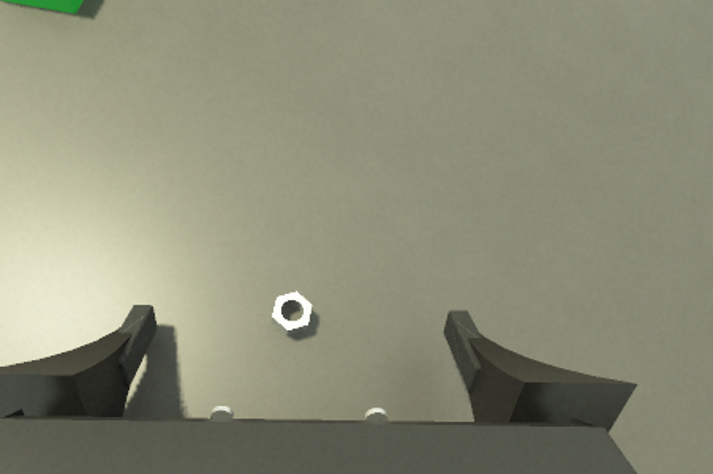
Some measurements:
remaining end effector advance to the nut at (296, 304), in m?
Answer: 0.012 m.
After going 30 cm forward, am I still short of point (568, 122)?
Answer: No.
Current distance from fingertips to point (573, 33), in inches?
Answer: 9.6 in.
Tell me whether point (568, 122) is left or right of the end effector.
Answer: Right.
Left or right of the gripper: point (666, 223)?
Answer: Right.
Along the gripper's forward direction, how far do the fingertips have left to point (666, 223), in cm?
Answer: 6.2 cm.
